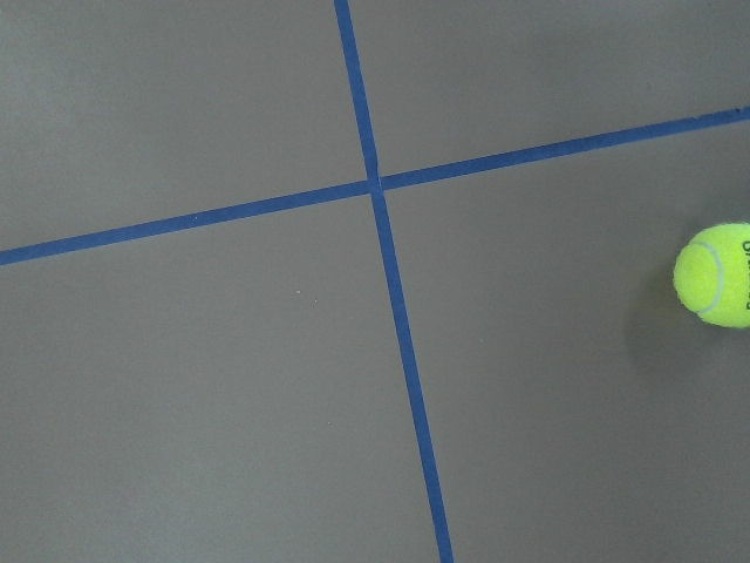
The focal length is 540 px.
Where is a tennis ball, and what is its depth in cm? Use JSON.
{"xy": [711, 269], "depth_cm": 34.0}
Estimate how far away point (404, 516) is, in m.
0.404
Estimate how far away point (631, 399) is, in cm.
39.9
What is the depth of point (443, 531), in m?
0.404
